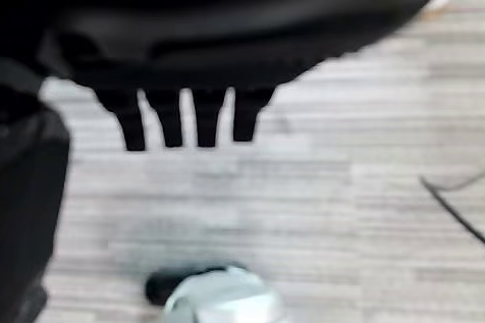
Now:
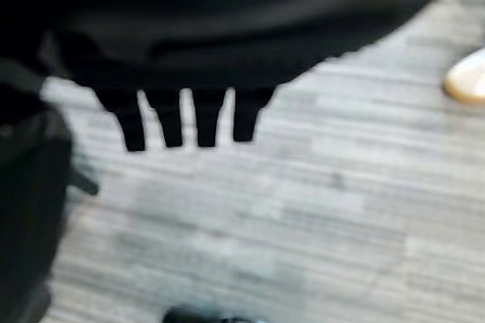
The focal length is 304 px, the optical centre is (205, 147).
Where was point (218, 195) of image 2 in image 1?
[176, 162]
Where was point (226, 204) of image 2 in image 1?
[185, 169]
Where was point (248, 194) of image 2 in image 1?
[203, 155]
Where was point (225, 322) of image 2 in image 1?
[200, 274]
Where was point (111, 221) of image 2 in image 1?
[79, 208]
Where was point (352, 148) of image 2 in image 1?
[293, 92]
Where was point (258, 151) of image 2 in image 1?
hidden
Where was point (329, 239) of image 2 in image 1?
[283, 182]
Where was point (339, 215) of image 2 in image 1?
[290, 158]
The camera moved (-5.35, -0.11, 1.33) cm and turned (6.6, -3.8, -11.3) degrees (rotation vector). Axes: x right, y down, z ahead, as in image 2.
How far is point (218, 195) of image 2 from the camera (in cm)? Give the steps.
In image 1: (176, 162)
Lens distortion: small
With the camera's turn undone = (176, 162) rotated by (-6.6, 3.8, 11.3) degrees = (190, 193)
Parallax in x = 190 − 218 = -28 px
Pixels from centre = 190 − 205 = -15 px
Depth = (focal length × move right − pixels from centre × move ahead) ÷ parallax = (304 × (-5.35) − (-15) × 1.33) ÷ (-28) = (-1626.4 − (-19.95)) ÷ (-28) = -1606.45 ÷ (-28) = 57.4 cm
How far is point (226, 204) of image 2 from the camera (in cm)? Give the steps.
In image 1: (185, 169)
Lens distortion: small
With the camera's turn undone = (185, 169) rotated by (-6.6, 3.8, 11.3) degrees = (197, 202)
Parallax in x = 197 − 226 = -29 px
Pixels from centre = 197 − 205 = -8 px
Depth = (focal length × move right − pixels from centre × move ahead) ÷ parallax = (304 × (-5.35) − (-8) × 1.33) ÷ (-29) = (-1626.4 − (-10.64)) ÷ (-29) = -1615.76 ÷ (-29) = 55.7 cm
